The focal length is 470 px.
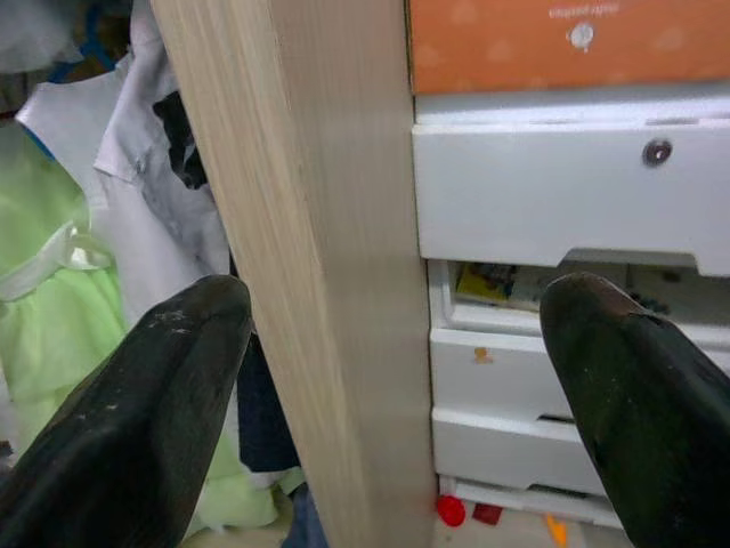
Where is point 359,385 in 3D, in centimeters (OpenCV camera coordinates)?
(-0.5, 7.0, 29.9)

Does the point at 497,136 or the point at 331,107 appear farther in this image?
the point at 497,136

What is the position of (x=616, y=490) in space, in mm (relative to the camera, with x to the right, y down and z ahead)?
(40, 34, 74)

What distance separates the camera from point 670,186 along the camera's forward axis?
39.0 cm

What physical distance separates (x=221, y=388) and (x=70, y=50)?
0.51 m

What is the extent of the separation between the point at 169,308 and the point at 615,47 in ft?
1.33

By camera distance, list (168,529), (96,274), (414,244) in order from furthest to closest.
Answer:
1. (96,274)
2. (414,244)
3. (168,529)

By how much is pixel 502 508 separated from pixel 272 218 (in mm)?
840

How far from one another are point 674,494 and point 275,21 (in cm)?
17.4

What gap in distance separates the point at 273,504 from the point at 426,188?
0.49 metres

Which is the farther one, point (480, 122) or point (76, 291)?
point (76, 291)

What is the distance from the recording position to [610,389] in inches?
2.93

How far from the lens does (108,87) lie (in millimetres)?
472

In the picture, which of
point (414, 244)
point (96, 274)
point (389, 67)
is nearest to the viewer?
point (389, 67)

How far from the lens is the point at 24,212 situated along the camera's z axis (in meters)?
0.52

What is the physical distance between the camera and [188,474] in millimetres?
71

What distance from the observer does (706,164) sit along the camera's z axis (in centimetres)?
37.3

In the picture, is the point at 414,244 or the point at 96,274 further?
the point at 96,274

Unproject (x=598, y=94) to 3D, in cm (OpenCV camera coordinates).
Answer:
(19.4, -15.2, 38.6)

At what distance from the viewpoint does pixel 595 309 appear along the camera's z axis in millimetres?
81

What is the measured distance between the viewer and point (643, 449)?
0.07m

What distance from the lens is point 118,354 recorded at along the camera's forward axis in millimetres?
66

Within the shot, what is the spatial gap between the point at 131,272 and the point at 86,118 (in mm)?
182
